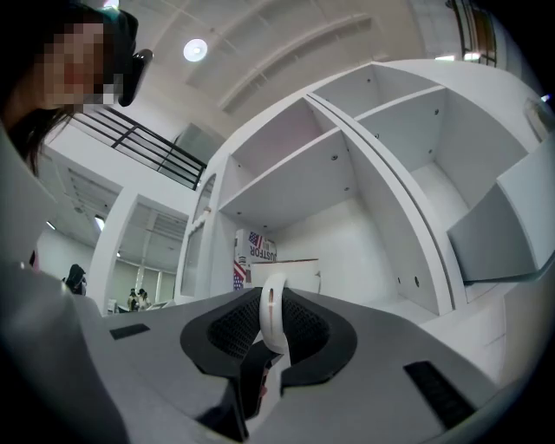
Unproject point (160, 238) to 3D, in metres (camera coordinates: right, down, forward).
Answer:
(-2.829, 0.441, 2.609)

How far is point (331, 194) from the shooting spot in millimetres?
374

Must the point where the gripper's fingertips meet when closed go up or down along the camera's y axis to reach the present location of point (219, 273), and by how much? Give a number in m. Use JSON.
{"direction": "down", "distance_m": 0.090}

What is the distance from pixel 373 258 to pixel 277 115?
58.9cm

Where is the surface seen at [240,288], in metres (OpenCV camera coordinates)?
(-0.093, 0.180, 0.321)

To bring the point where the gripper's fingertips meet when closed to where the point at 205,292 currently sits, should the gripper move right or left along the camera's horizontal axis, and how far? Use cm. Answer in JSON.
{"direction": "left", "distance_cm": 16.5}

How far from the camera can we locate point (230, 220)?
425 millimetres

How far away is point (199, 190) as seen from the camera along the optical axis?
0.654m

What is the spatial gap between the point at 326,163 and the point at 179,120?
13.903ft

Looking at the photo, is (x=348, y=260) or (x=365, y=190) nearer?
(x=365, y=190)

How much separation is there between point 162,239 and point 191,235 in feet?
10.854

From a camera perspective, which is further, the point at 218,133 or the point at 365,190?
the point at 218,133

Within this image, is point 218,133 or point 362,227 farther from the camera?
point 218,133

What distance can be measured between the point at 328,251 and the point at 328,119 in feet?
1.205

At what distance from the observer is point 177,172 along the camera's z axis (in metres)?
1.996

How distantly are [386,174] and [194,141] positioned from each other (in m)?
4.858

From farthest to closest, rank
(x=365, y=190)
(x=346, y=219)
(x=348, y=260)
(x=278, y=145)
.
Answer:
(x=278, y=145) > (x=346, y=219) > (x=348, y=260) > (x=365, y=190)

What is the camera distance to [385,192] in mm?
151

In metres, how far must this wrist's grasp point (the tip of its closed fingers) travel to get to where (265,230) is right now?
0.435

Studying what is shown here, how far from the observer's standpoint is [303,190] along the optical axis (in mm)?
354

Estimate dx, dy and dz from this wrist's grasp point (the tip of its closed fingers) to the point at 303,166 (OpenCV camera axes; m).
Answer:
(0.071, -0.178, 0.178)

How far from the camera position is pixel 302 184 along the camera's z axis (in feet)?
1.093

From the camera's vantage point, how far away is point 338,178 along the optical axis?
1.042 feet

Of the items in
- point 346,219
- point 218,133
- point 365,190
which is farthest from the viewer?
point 218,133

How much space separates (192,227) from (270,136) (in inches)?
20.27

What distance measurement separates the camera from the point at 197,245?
414mm

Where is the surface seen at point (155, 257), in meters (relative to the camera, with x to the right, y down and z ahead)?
(-4.422, 1.333, 3.737)
